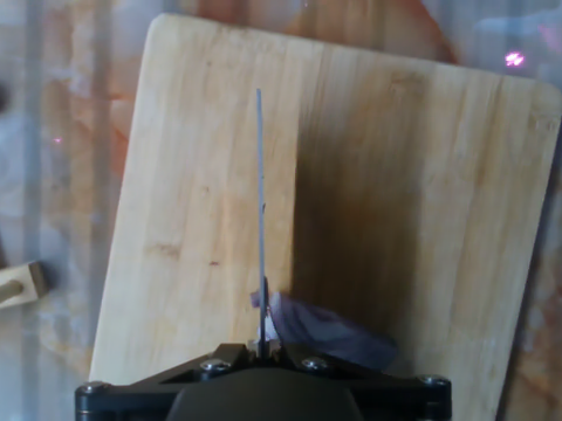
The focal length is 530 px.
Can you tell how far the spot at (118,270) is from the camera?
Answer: Around 0.298 m.
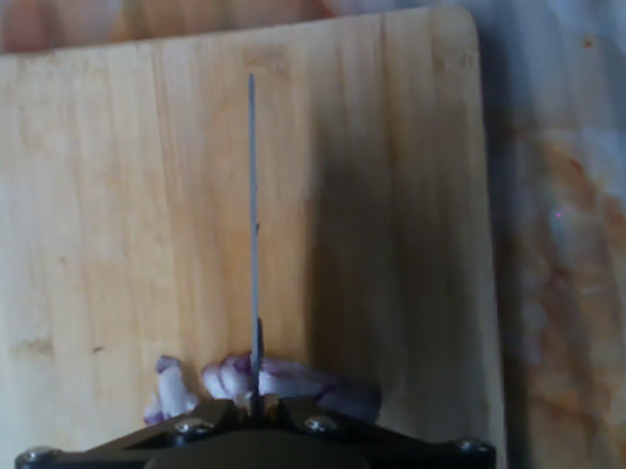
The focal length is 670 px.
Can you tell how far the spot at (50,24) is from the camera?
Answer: Around 0.306 m.
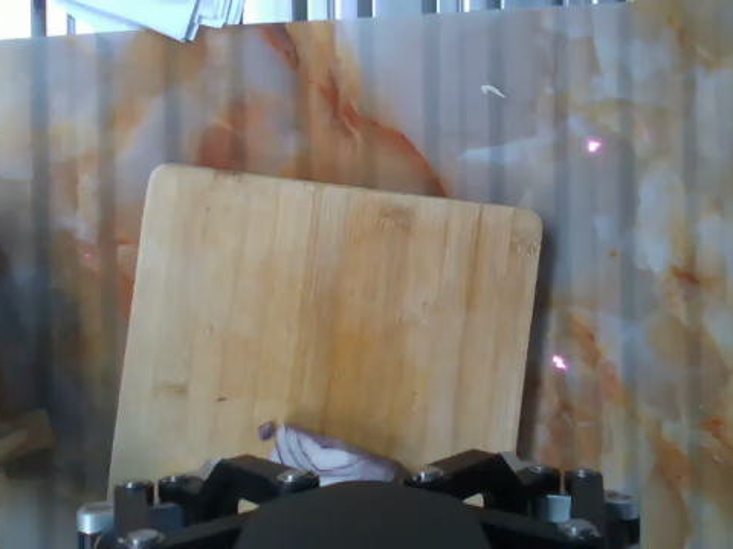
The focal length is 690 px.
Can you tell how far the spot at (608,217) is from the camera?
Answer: Around 0.426 m.
